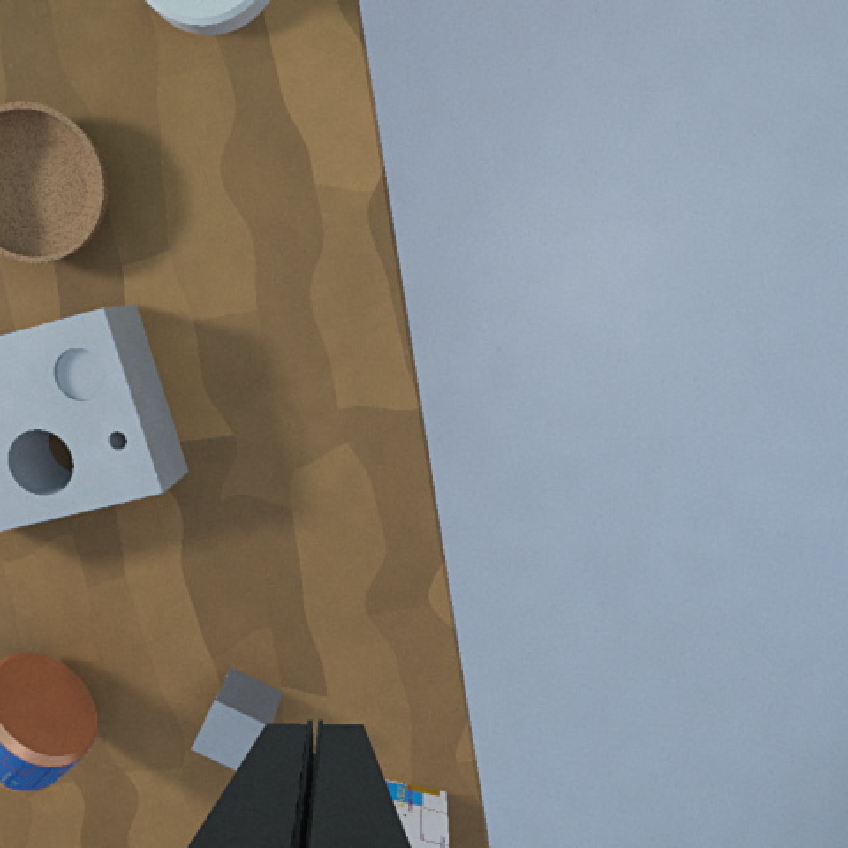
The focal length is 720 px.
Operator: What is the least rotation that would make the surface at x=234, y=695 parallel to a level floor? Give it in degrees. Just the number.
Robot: 90
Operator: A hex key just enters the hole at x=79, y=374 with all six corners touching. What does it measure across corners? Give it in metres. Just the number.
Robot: 0.03
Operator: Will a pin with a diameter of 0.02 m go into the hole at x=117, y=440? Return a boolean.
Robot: False
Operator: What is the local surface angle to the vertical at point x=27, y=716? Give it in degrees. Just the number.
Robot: 0
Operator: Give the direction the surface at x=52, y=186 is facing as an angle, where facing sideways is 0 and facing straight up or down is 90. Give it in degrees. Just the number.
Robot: 90
